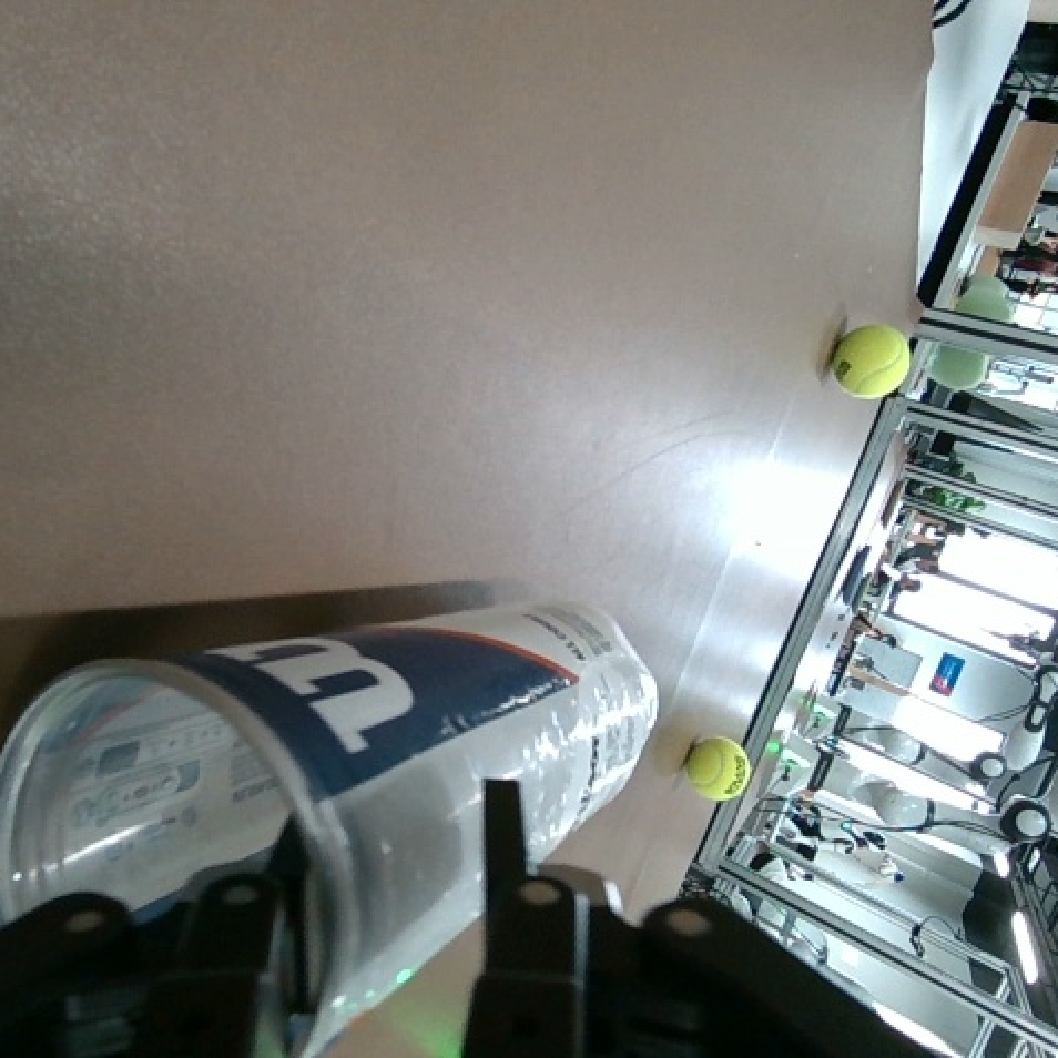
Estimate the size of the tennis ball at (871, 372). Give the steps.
Physical size ≈ 6.8 cm
Edge pixels: (871, 327), (871, 398)
Apparent size = 398 - 327 = 71 px
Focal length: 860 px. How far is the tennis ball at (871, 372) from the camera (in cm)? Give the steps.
Distance = focal length * physical size / apparent size = 860 * 6.8 / 71 = 82.4 cm
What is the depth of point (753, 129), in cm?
39.1
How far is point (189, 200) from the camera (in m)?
0.149
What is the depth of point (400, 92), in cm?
18.4
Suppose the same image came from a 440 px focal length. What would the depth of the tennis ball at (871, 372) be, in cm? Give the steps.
Distance = focal length * physical size / apparent size = 440 * 6.8 / 71 = 42.1 cm
